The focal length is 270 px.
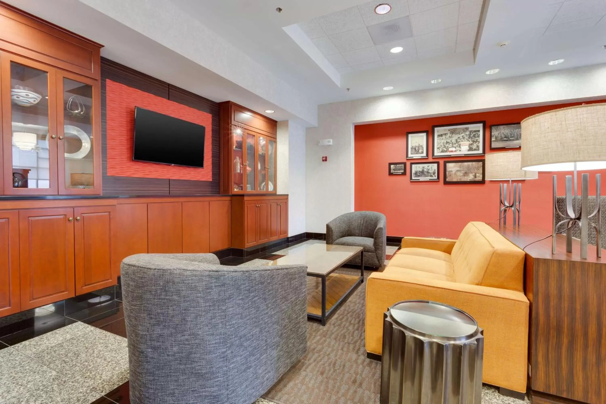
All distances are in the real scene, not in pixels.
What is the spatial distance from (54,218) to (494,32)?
5.21 meters

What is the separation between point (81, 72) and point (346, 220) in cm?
377

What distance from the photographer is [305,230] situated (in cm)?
663

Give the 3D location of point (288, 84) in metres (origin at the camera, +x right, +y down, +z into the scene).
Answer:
(-0.27, -2.23, 5.16)

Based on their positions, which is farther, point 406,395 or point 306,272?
point 306,272

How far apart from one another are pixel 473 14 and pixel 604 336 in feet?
12.4

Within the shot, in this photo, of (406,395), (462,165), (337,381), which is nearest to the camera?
(406,395)

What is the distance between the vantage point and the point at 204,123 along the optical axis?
4.43 metres

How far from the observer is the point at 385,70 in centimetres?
493

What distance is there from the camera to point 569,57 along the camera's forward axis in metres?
4.03

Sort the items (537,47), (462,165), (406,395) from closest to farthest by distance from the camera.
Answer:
(406,395) < (537,47) < (462,165)

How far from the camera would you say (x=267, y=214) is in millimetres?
5273

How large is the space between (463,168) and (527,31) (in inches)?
98.5

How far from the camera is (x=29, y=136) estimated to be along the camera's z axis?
90.0 inches

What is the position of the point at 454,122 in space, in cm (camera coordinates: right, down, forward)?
(303, -158, 540)

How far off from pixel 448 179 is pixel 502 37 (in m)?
2.60

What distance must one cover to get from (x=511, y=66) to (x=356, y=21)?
8.93 ft

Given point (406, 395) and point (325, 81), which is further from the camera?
point (325, 81)

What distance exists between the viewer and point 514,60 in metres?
4.10

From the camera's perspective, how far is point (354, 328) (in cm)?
225

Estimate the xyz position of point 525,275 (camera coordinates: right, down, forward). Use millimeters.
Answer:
(1243, 410, 1509)

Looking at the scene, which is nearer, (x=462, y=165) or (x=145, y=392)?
(x=145, y=392)

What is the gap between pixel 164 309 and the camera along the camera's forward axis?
1123mm
